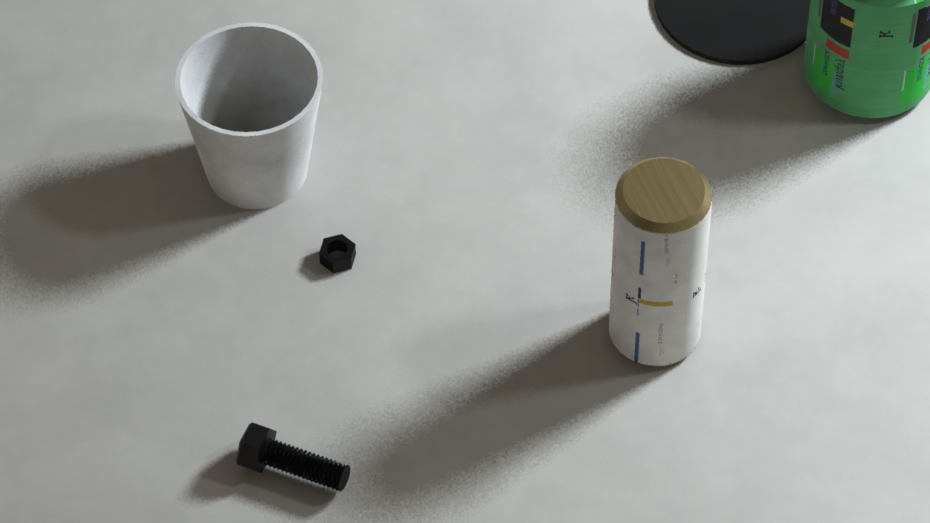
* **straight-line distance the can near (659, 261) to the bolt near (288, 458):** 0.23 m
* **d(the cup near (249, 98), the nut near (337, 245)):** 0.11 m
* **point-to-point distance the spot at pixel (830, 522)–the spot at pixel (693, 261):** 0.16 m
